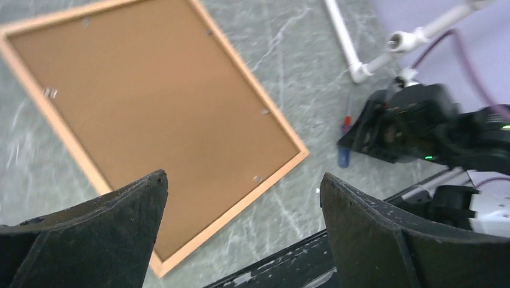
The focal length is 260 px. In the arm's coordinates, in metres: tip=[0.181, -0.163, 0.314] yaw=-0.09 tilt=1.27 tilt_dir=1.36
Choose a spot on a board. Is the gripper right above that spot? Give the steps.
Board: pixel (139, 81)
Going straight down, the gripper lands at: (180, 216)
Error right in the image ~ -0.094 m
Error up in the image ~ 0.221 m
Image right, in the arm's axes = (cos(yaw), sin(yaw)) = (cos(-0.09), sin(-0.09)) = (0.996, -0.090)
Image up, in the arm's axes = (-sin(yaw), cos(yaw)) = (0.090, 0.996)
Move = error right * image right + error up * image up = -0.094 * (0.996, -0.090) + 0.221 * (0.090, 0.996) = (-0.074, 0.229) m
New position = tip + move = (0.181, -0.163) + (-0.074, 0.229) = (0.107, 0.066) m
Distance to move = sqrt((-0.074)**2 + 0.229**2) = 0.241 m
Lined up (within 0.02 m)? 0.241 >= 0.02, so no
